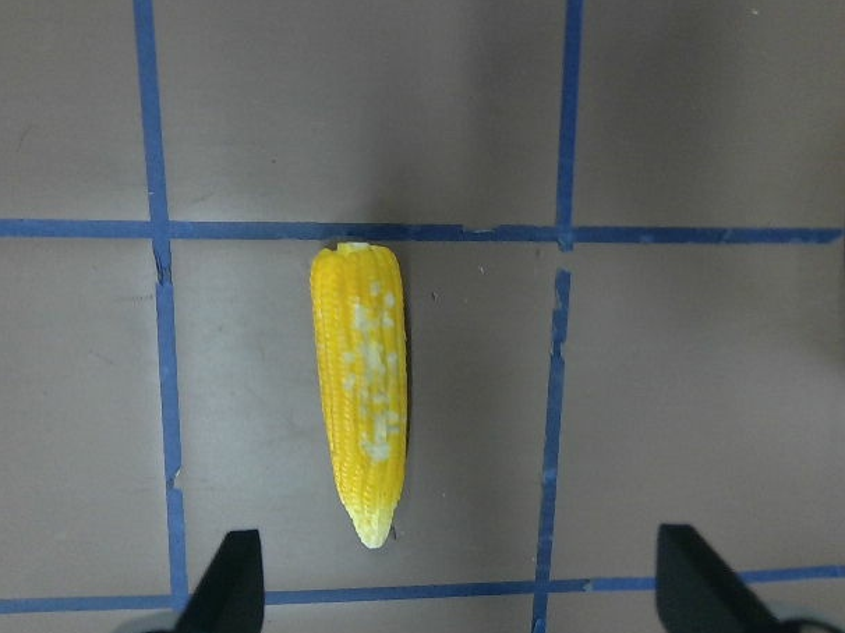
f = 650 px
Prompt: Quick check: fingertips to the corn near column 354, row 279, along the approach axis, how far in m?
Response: approx. 0.186 meters

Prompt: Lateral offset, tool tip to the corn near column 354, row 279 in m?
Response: left 0.040 meters

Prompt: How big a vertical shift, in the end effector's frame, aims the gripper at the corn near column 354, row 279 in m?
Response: up 0.053 meters

